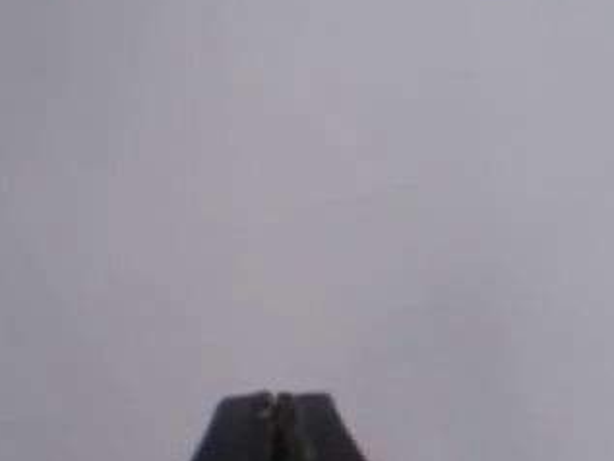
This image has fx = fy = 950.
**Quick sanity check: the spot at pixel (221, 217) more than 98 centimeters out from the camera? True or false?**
false

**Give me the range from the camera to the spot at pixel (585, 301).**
I'd say 68.2 centimeters.

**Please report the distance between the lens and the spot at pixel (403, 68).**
61.1 centimeters, roughly.

